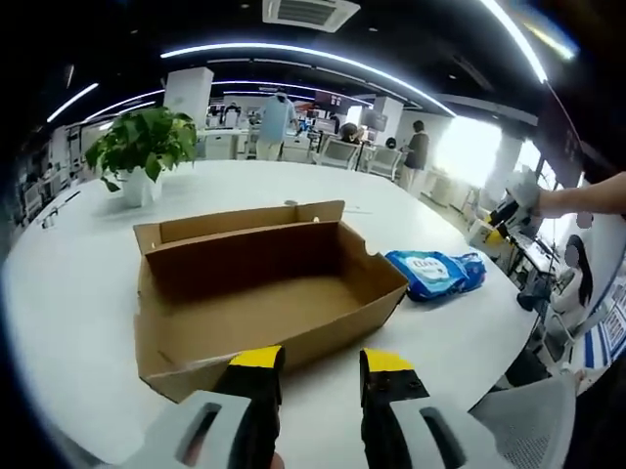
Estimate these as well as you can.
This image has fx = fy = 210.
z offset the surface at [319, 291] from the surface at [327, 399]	12.9 centimeters
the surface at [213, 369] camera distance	12.5 centimeters
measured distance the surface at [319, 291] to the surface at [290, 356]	14.4 centimeters
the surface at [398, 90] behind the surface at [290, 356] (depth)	336.0 centimeters
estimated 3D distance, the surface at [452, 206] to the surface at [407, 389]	508.4 centimeters
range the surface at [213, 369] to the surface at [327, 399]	12.8 centimeters
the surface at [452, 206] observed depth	401.6 centimeters
